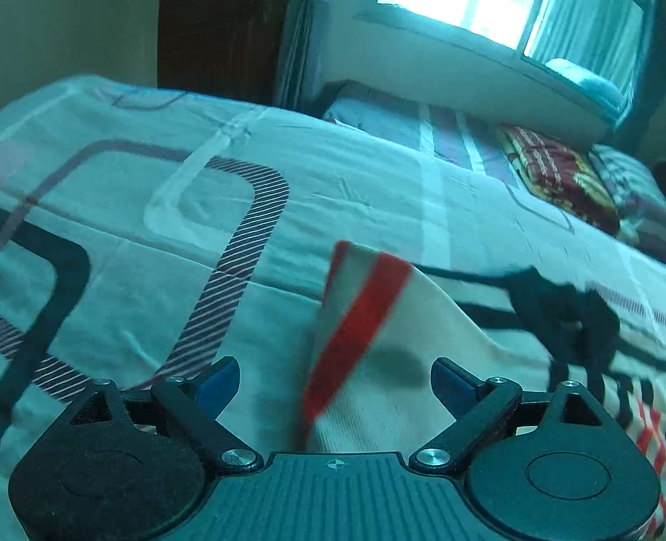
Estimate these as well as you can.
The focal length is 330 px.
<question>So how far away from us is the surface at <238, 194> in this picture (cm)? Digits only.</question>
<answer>24.9</answer>
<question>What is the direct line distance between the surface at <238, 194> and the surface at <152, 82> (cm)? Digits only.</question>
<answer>206.4</answer>
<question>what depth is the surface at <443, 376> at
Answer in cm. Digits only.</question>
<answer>12.2</answer>
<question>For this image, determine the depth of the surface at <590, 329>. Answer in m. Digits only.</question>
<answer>0.212</answer>
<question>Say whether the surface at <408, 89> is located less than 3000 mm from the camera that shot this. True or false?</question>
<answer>True</answer>
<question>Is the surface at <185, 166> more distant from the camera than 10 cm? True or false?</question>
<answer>True</answer>
